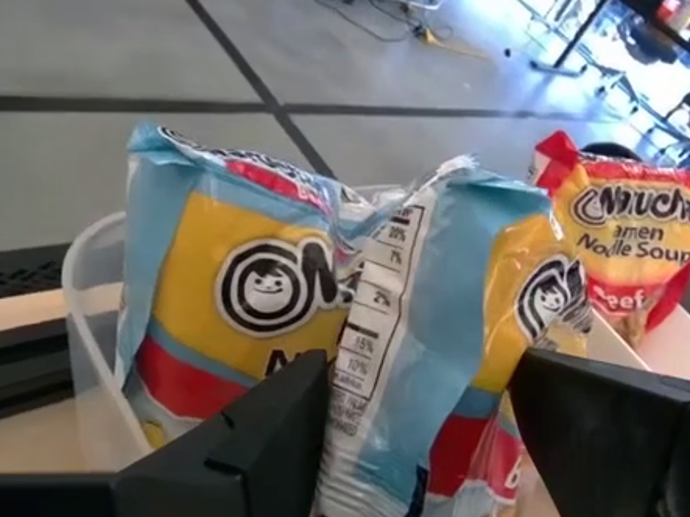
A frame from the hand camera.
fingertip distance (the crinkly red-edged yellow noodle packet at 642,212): 198 mm
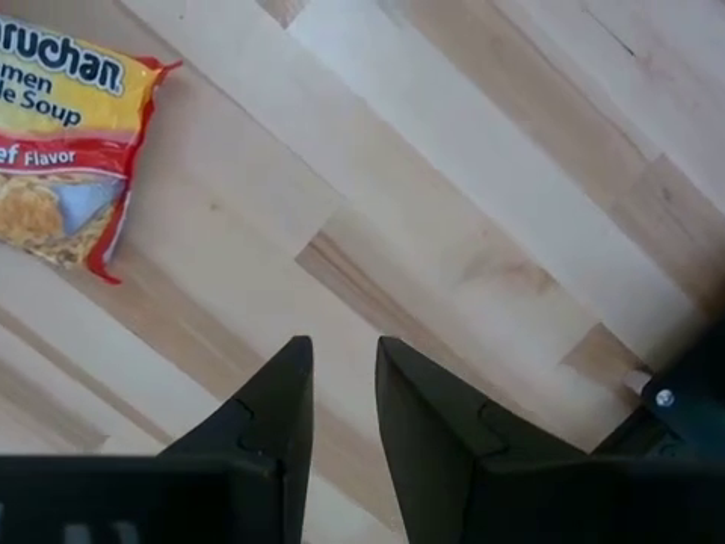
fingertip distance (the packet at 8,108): 204 mm
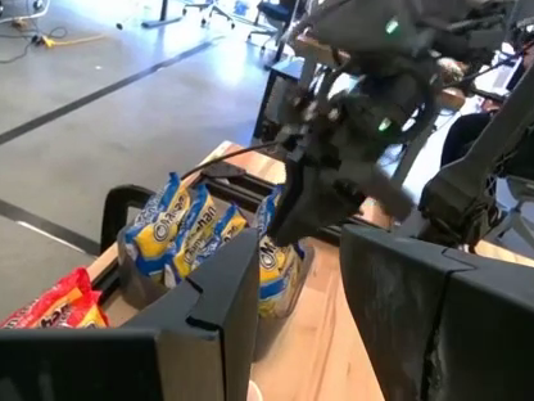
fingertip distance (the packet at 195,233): 370 mm
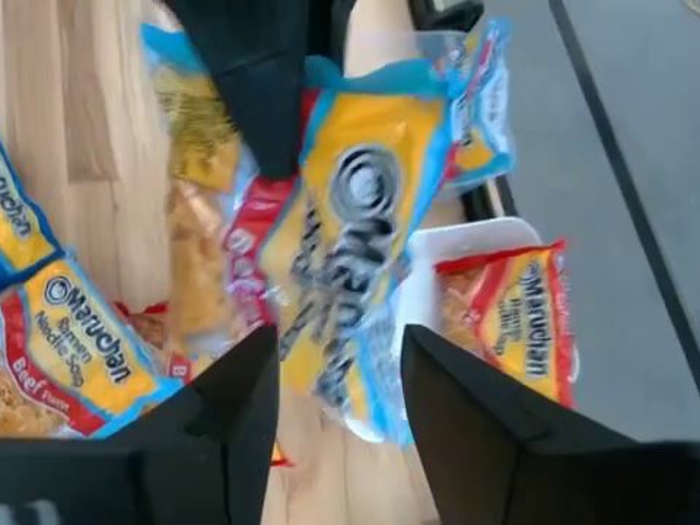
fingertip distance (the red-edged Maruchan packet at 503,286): 298 mm
